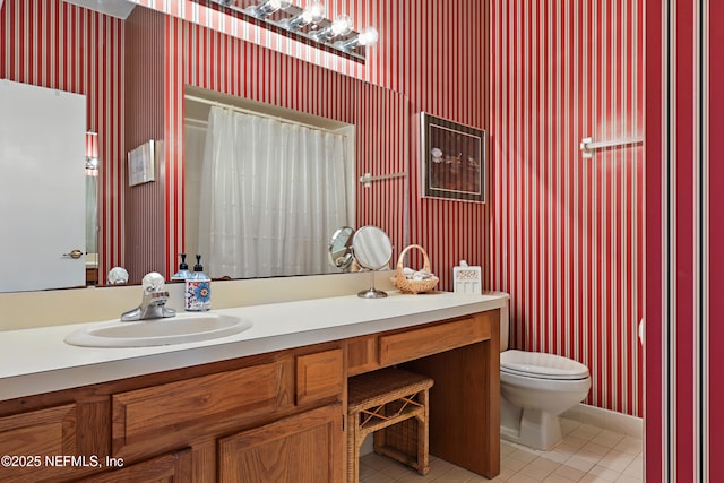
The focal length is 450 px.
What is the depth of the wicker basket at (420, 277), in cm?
226.1
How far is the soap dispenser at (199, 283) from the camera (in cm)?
160.4
